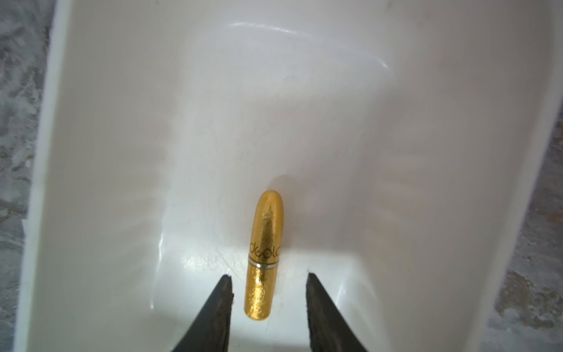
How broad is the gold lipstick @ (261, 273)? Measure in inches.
0.7
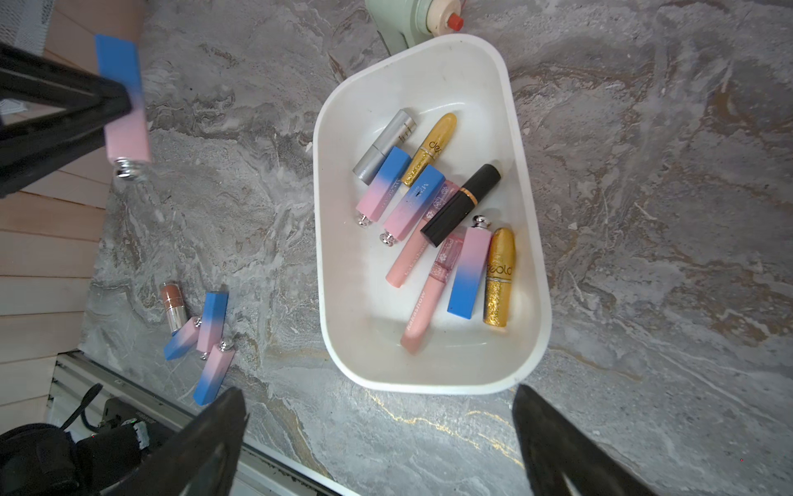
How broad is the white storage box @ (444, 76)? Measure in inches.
6.5
